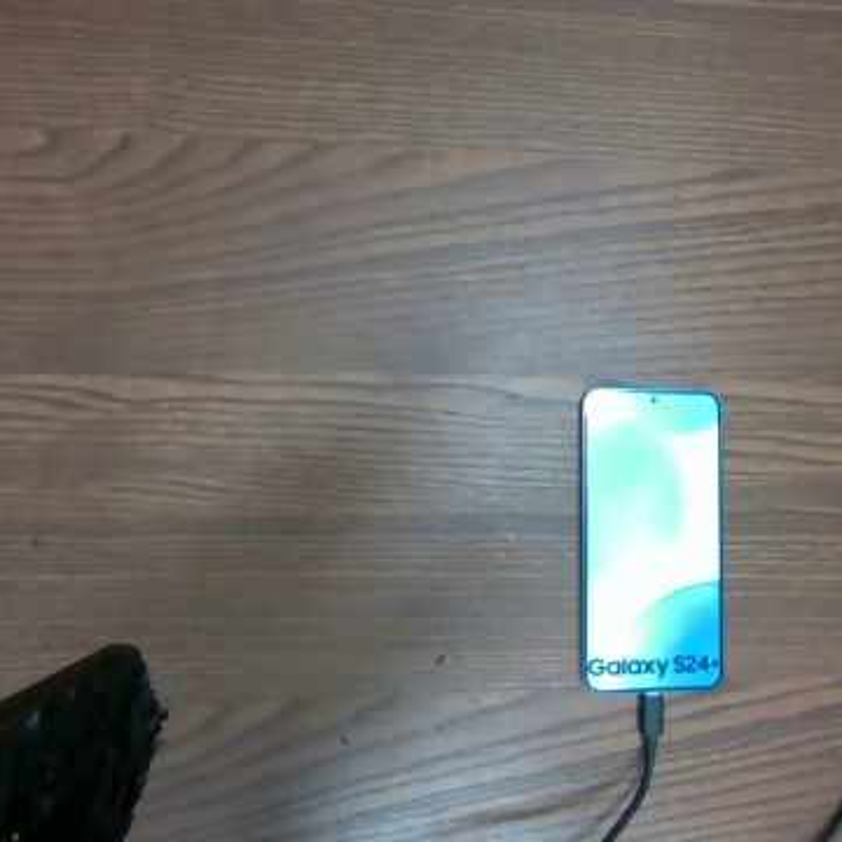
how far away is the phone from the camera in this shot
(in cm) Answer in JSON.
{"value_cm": 39.9}
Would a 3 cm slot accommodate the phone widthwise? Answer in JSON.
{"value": false}
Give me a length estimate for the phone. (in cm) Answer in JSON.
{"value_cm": 15.7}
